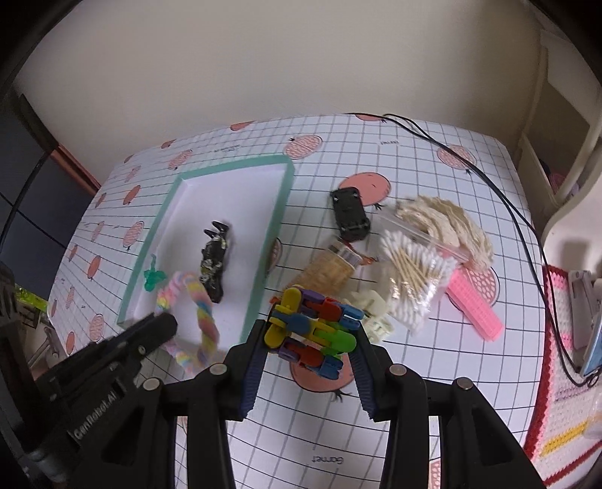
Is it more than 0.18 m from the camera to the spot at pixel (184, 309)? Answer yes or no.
yes

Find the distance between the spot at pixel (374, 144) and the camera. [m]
0.309 m

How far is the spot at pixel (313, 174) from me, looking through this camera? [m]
0.323 m

